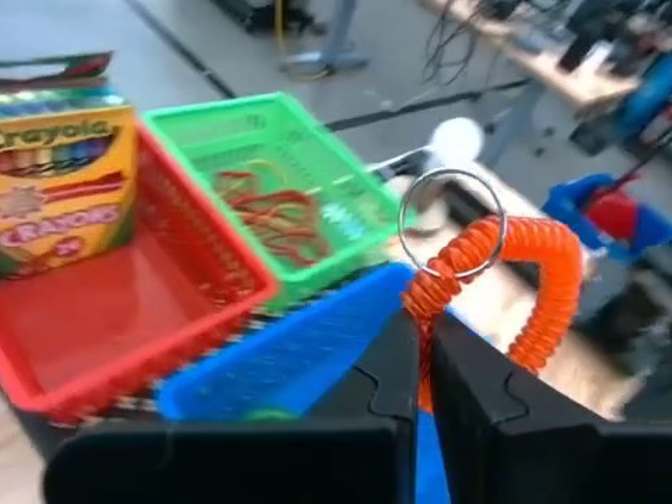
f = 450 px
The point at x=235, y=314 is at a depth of 214 mm.
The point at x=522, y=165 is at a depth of 2525 mm.
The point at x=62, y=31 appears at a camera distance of 2215 mm.
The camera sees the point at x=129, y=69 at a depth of 2161 mm.
